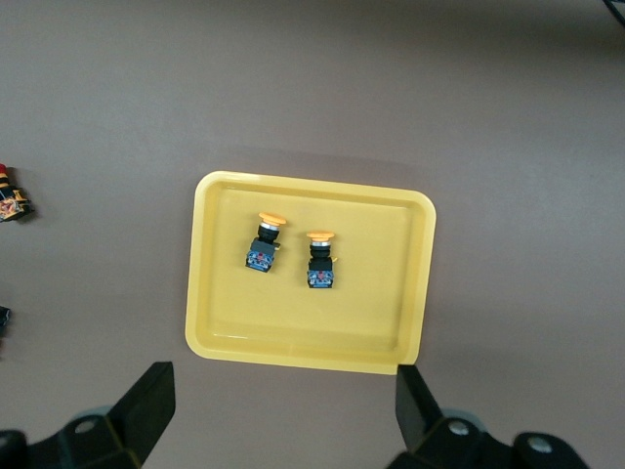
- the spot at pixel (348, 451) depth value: 22.8 in
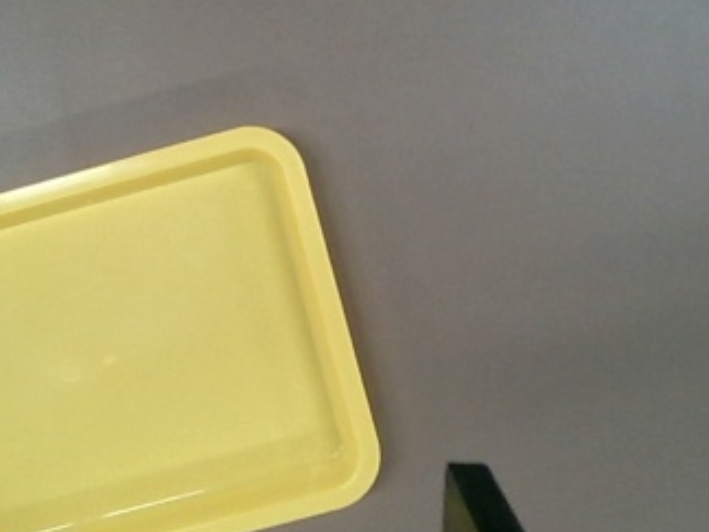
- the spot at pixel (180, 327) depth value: 23.4 in
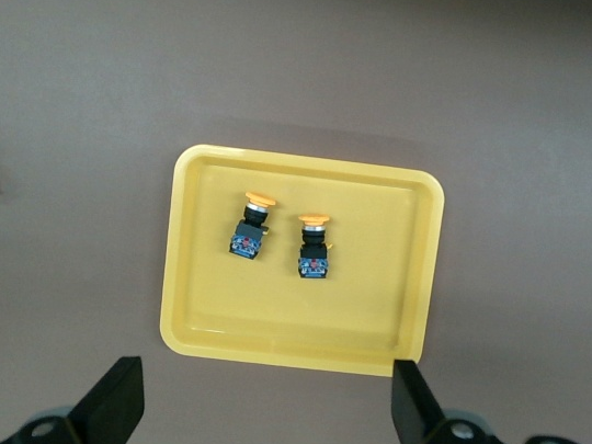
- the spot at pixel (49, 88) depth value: 20.9 in
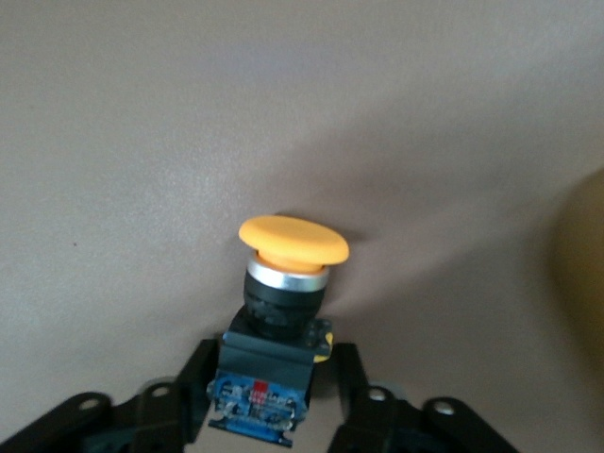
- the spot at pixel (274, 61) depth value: 5.5 in
